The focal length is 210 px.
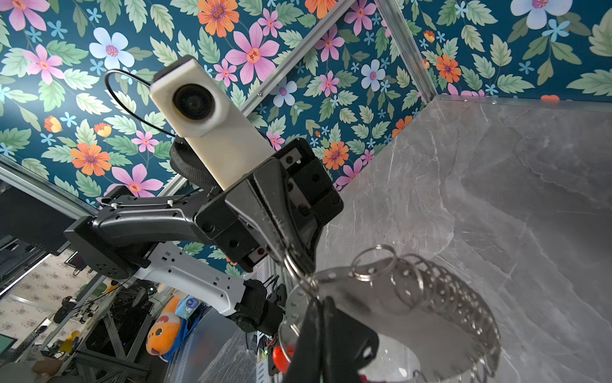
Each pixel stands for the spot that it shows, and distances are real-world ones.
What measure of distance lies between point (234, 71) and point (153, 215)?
47.2cm

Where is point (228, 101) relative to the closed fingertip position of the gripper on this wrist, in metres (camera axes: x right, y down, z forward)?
(-0.058, -0.100, 0.042)

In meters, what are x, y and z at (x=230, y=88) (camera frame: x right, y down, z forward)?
(-0.263, -0.262, 0.623)

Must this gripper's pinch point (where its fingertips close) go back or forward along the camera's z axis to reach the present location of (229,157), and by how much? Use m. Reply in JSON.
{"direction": "forward", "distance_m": 0.068}

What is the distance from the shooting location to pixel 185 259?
42.2 centimetres

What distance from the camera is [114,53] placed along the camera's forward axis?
1.755 ft

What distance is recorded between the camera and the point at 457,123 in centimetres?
57.9

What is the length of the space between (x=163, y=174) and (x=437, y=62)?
2.938 feet

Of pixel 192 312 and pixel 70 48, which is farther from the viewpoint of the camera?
pixel 192 312

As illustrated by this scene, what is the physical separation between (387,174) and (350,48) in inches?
15.11

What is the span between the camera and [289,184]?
16.5 cm

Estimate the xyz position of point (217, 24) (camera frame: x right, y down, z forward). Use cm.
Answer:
(-27.4, -39.6, 56.5)

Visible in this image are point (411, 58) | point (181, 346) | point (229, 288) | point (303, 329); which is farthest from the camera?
point (181, 346)

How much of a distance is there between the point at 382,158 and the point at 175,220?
590 mm

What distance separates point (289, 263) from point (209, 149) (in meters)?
0.10

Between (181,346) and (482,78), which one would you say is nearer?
(482,78)

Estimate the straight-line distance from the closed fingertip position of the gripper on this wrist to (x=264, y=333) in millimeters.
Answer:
555

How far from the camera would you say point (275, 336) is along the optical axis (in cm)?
52.1

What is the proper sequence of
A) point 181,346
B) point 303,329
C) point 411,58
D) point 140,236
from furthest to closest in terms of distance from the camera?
point 181,346, point 411,58, point 140,236, point 303,329

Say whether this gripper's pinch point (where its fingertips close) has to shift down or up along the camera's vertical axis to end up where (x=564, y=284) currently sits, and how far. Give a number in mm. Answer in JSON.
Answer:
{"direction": "down", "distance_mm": 69}

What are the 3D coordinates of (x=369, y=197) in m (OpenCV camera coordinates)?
(0.142, 0.034, 0.629)

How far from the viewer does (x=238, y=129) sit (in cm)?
15.8

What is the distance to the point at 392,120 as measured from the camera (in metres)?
0.79

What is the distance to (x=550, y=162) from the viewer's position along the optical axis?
36.8cm

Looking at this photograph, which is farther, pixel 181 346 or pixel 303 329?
pixel 181 346

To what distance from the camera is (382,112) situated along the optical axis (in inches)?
30.43

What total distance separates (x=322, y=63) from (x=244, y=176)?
609 mm
